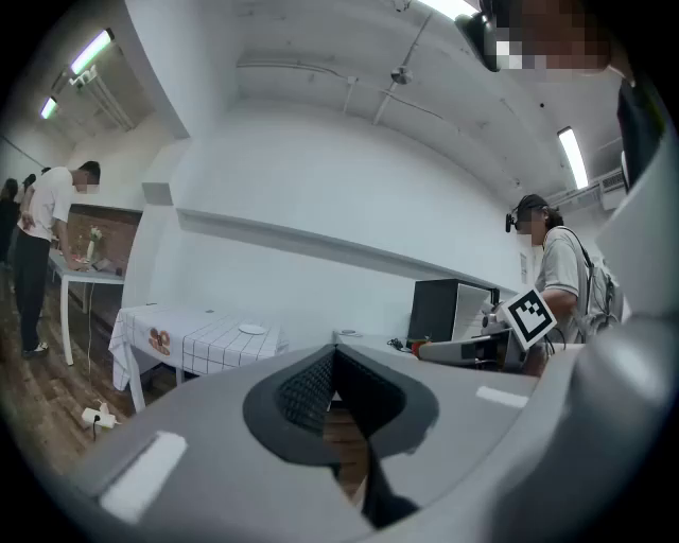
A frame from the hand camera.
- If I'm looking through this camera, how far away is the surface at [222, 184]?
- Around 1.053m.
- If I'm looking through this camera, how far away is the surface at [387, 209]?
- Around 1.348m.
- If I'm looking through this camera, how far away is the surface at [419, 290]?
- Around 0.998m.
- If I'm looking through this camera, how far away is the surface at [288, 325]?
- Around 1.185m.
